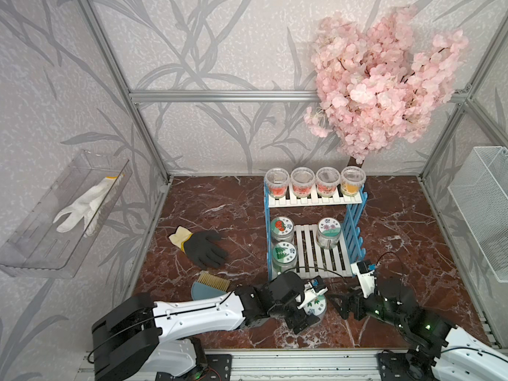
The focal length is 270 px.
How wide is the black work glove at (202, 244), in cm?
13.2
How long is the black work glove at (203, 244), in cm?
23.8
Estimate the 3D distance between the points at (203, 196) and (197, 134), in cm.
25.7
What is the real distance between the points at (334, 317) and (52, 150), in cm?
89.3
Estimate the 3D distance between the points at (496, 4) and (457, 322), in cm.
93.9
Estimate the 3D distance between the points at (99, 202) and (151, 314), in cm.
35.8
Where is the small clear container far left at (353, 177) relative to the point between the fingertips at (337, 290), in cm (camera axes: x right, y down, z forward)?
3.8, -32.6, -3.1
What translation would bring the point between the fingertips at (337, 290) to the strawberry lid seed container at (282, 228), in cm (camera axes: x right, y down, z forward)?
-16.1, -16.7, 13.8
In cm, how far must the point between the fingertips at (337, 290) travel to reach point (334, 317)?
11.0
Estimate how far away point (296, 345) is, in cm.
79.1
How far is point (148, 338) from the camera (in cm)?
41.4
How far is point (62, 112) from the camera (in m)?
0.70
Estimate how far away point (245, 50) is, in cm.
86.4
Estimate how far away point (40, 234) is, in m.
0.64
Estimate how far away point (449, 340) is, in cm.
55.7
